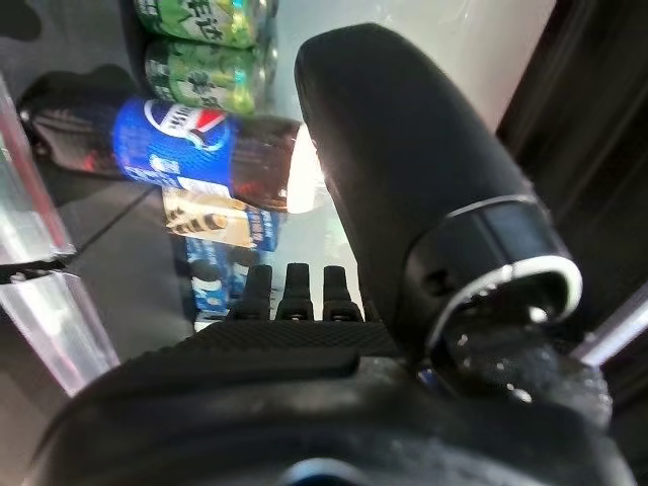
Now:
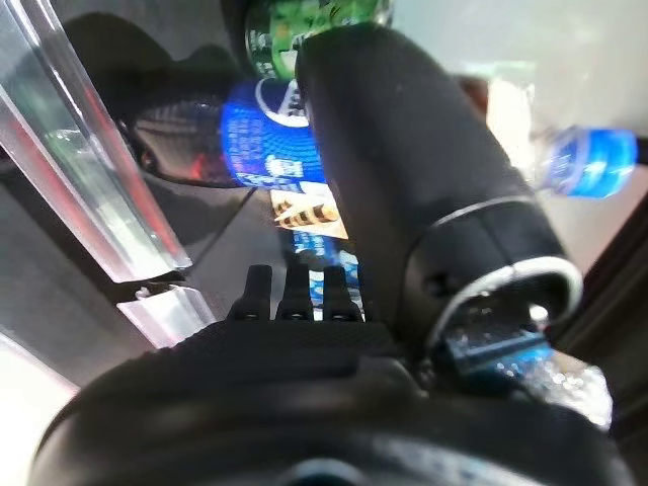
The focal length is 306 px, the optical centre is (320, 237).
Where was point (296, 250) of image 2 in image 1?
[189, 259]
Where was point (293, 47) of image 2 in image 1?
[188, 79]
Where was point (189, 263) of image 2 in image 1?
[72, 251]
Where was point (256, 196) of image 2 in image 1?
[147, 202]
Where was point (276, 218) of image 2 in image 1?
[168, 224]
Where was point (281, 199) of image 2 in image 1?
[175, 206]
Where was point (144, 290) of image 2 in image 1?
[19, 275]
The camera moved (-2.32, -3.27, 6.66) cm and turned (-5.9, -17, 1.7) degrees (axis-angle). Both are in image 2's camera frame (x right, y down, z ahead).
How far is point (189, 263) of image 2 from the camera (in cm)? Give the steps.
Same point in image 1: (72, 251)
Lens distortion: small
Corrected for the turn = (72, 251) rotated by (5.9, 17, -1.7) degrees = (196, 224)
Disparity in y = 224 - 263 = -39 px
Pixels from centre = 224 - 237 = -13 px
Depth = (focal length * move down - pixels from centre * move ahead) / disparity = (306 * (-3.27) - (-13) * 6.66) / (-39) = (-1000.62 - (-86.58)) / (-39) = -914.04 / (-39) = 23.4 cm
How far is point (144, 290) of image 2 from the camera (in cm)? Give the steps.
Same point in image 1: (19, 275)
Lens distortion: small
Corrected for the turn = (19, 275) rotated by (5.9, 17, -1.7) degrees = (162, 245)
Disparity in y = 245 - 290 = -45 px
Pixels from centre = 245 - 237 = 8 px
Depth = (focal length * move down - pixels from centre * move ahead) / disparity = (306 * (-3.27) - 8 * 6.66) / (-45) = (-1000.62 - 53.28) / (-45) = -1053.9 / (-45) = 23.4 cm
